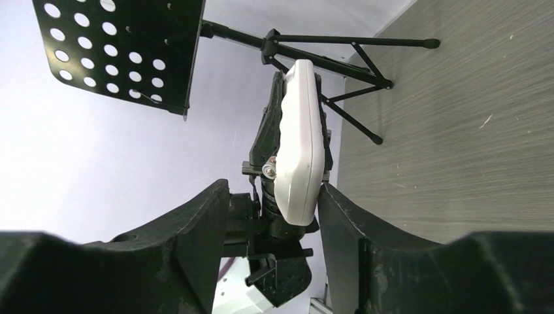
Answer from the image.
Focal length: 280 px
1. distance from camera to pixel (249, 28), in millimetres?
843 mm
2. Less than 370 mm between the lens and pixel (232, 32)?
No
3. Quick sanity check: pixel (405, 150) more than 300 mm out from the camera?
Yes
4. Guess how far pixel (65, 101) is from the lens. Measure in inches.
27 in
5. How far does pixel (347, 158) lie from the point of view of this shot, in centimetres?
77 cm
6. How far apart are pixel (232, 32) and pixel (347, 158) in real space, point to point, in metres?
0.44 m
